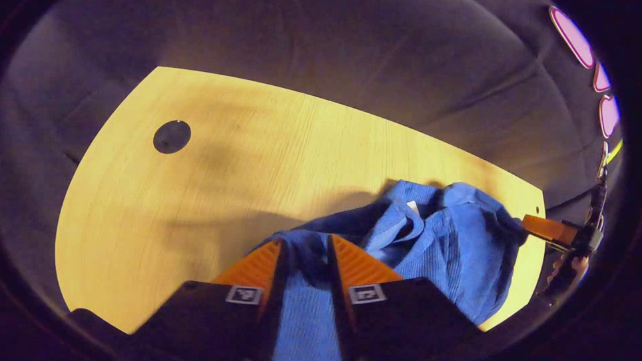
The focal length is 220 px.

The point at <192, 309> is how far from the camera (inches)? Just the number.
2.2
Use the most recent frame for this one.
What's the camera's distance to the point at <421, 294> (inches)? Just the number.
2.8
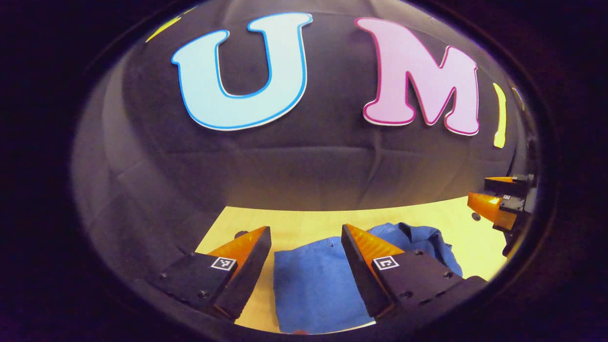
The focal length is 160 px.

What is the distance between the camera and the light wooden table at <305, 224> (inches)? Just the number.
17.1
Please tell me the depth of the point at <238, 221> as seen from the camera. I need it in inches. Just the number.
17.7
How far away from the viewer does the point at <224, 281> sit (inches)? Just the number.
2.1
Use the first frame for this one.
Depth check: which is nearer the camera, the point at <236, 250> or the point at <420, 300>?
point at <420, 300>
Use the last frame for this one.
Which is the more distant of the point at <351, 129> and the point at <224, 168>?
point at <224, 168>
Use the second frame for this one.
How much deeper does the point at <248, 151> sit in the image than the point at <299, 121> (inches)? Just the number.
2.0
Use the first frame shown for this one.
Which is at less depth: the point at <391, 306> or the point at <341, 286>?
point at <391, 306>
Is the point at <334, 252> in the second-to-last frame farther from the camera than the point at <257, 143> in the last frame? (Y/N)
N.
